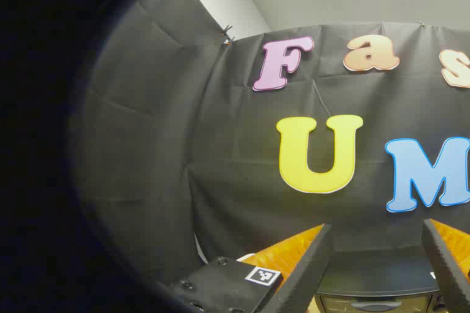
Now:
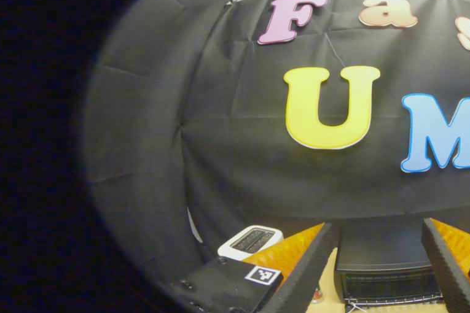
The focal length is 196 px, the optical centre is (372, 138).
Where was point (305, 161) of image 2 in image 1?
[299, 201]
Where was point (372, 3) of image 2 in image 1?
[356, 46]
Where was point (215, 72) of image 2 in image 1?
[216, 116]
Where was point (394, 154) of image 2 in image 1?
[380, 196]
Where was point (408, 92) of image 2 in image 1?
[391, 137]
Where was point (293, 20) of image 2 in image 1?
[284, 66]
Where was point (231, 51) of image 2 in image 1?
[230, 95]
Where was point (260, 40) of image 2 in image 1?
[255, 86]
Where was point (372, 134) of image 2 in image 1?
[358, 178]
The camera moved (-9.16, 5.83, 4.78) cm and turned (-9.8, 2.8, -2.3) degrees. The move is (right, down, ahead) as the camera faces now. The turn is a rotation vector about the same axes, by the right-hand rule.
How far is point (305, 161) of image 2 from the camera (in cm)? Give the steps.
In image 1: (299, 201)
Lens distortion: too large to triangulate
Depth by eye ≈ 64.8 cm
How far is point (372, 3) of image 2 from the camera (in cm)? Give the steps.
In image 1: (356, 46)
Lens distortion: too large to triangulate
Depth by eye ≈ 70.7 cm
